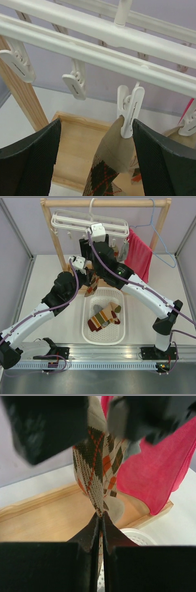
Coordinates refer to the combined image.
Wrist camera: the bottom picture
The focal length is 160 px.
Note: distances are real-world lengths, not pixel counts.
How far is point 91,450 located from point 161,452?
0.309m

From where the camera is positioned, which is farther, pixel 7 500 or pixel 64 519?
pixel 7 500

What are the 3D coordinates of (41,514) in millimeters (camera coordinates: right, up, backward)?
(-183, -66, -518)

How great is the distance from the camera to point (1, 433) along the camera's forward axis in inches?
18.89

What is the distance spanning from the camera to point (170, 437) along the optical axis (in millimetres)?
345

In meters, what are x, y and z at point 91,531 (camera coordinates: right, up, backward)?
(-0.004, -0.023, -0.099)

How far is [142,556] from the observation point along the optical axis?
1.28 inches

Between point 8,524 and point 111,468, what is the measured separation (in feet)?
1.513

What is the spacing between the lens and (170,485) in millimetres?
406

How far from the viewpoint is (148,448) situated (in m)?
0.392

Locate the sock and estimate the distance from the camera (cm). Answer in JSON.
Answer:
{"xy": [95, 473], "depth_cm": 12.7}

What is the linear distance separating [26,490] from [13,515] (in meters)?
0.113

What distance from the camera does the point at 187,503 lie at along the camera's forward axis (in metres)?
0.586

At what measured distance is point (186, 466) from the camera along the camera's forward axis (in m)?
0.377

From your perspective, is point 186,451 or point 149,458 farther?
point 149,458

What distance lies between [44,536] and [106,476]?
39.3 centimetres

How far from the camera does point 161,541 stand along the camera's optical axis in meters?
0.486

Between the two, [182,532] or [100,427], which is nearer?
[100,427]
